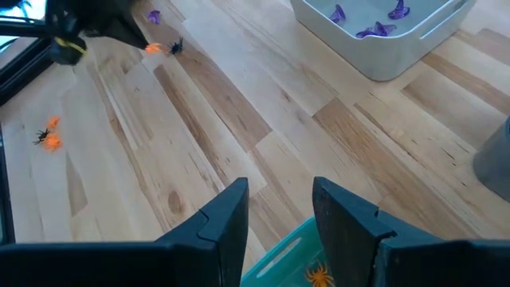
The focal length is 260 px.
<question>To point my fingers straight at the white bin at [381, 56], up or down in my image? Reply in plain English.</question>
<answer>It has to go up to point at the white bin at [381, 56].</answer>
<question>The white bin at [381, 56] on the left side of the tool?</question>
<answer>no</answer>
<question>Is the white bin at [381, 56] beyond where the jaws end up after a 6.9 cm advance along their pointing direction?</question>
<answer>yes</answer>
